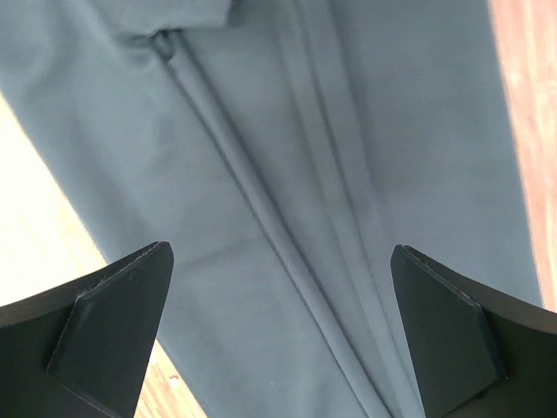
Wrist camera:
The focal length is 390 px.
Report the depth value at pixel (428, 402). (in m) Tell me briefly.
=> The z-distance from the camera to pixel (428, 402) is 0.112 m.
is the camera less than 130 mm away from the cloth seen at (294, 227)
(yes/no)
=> no
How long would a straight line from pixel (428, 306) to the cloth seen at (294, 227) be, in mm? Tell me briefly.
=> Between pixel (428, 306) and the cloth seen at (294, 227), the distance is 114 mm.
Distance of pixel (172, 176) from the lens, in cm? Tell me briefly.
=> Measured from the camera, pixel (172, 176) is 20.8 cm away.
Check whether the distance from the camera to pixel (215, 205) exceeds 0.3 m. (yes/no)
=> no
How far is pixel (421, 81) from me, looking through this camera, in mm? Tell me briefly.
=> Pixel (421, 81) lies at roughly 190 mm from the camera.
